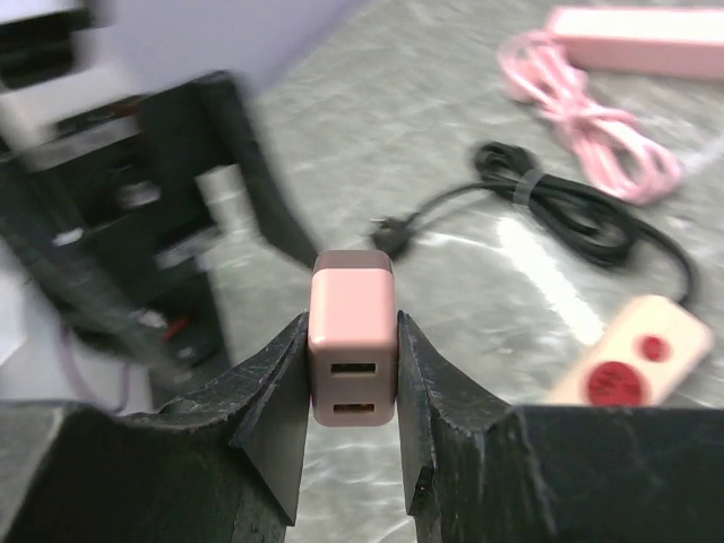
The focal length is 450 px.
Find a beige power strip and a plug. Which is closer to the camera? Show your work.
Beige power strip: pixel (652, 345), depth ≈ 27.6 cm
Plug: pixel (390, 238), depth ≈ 42.2 cm
Depths: 27.6 < 42.2
Answer: beige power strip
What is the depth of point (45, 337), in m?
0.70
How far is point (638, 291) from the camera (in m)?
0.32
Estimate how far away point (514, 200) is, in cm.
38.4
